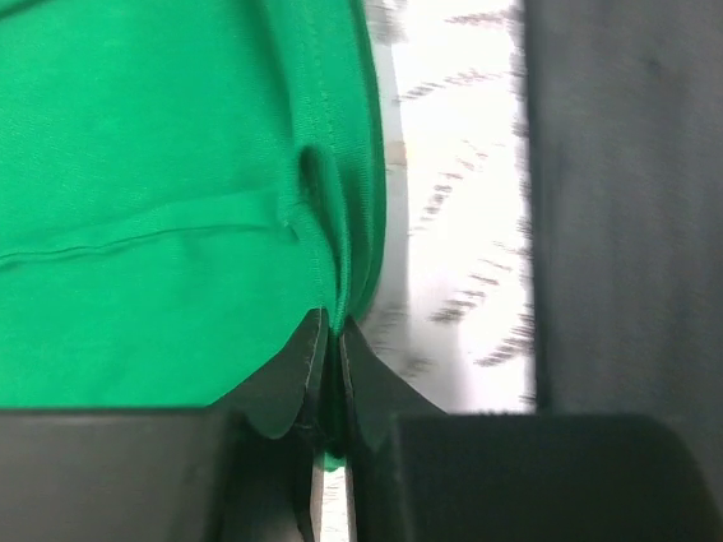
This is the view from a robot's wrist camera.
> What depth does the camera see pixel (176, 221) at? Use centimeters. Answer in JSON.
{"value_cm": 17.6}
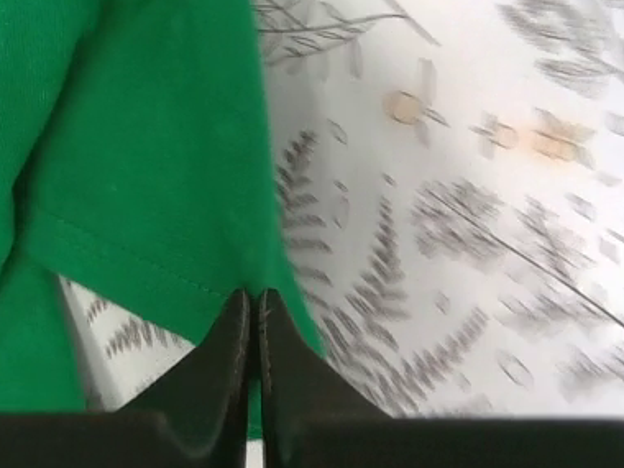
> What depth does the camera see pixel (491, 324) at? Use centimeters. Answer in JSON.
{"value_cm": 19.2}
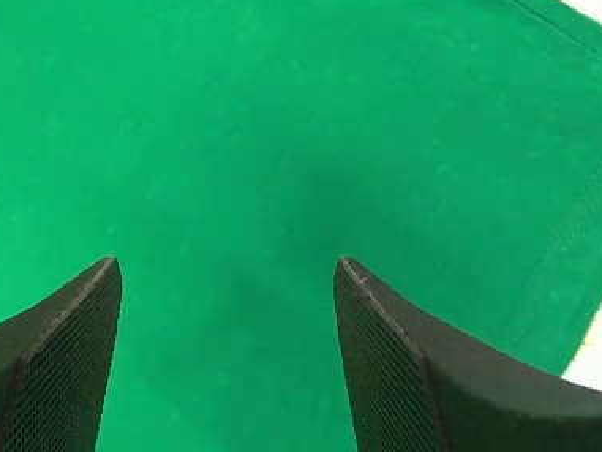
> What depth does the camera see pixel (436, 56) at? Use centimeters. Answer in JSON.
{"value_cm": 24.8}
